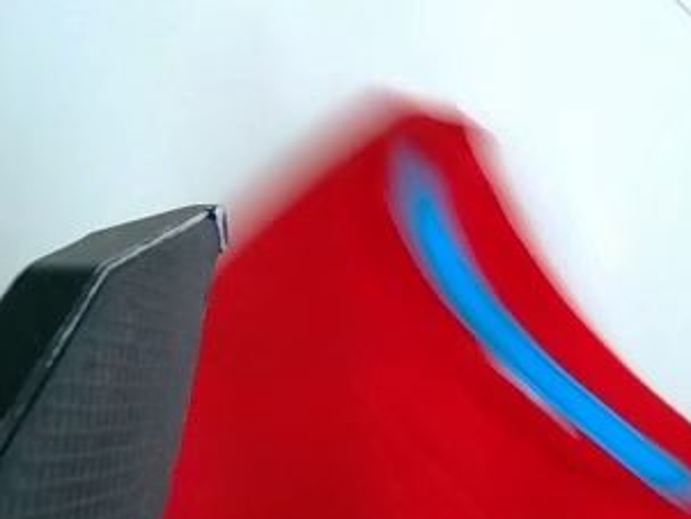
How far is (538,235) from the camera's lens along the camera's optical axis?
22.4 cm

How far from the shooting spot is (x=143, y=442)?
0.276ft

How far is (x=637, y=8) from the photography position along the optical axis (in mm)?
286

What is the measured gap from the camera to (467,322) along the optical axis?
8.19 inches

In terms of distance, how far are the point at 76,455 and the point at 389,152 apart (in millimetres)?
167

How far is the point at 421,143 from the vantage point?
0.23 m

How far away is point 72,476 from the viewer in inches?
2.77

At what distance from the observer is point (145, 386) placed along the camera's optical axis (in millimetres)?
84

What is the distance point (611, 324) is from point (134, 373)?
0.512 ft

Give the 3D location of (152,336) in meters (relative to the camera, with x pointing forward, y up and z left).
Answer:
(0.085, -0.006, 0.017)

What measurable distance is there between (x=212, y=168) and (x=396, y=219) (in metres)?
0.04

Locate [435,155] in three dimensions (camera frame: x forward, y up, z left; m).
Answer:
(0.232, 0.027, -0.023)

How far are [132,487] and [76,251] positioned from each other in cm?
2.1

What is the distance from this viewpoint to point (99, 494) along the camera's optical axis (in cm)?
7.5

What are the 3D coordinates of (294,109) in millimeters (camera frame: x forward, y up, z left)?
(233, 38, 13)

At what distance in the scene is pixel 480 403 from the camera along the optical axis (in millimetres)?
197
